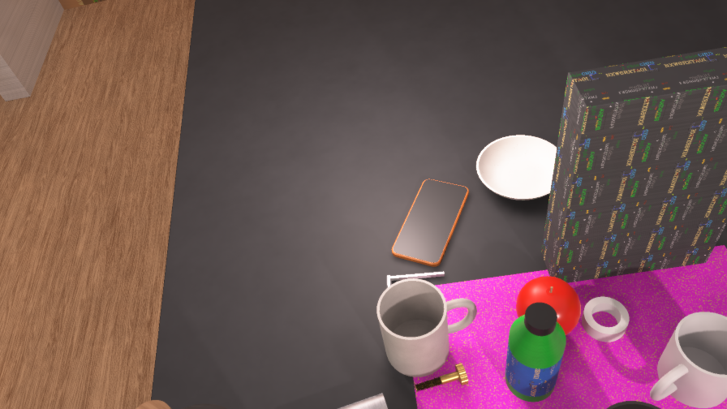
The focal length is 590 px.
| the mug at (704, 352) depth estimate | 66.4 centimeters |
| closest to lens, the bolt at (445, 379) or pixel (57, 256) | The bolt at (445, 379) |
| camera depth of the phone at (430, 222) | 83.3 centimeters |
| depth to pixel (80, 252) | 185.4 centimeters |
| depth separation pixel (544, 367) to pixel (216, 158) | 40.3 centimeters |
